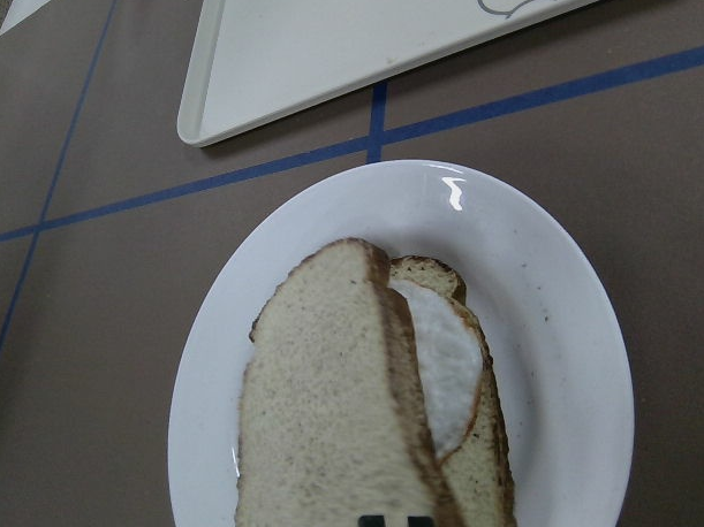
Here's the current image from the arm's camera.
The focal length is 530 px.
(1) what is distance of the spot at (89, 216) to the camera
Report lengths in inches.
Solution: about 20.3in
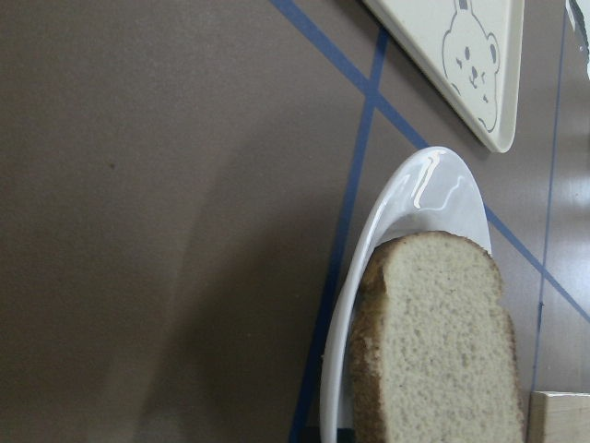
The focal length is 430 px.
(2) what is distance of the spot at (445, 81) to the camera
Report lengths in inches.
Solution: about 11.7in
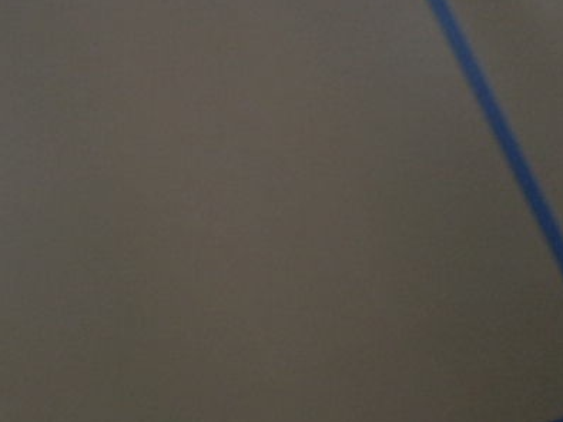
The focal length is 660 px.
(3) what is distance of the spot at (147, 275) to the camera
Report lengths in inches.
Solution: about 16.1in
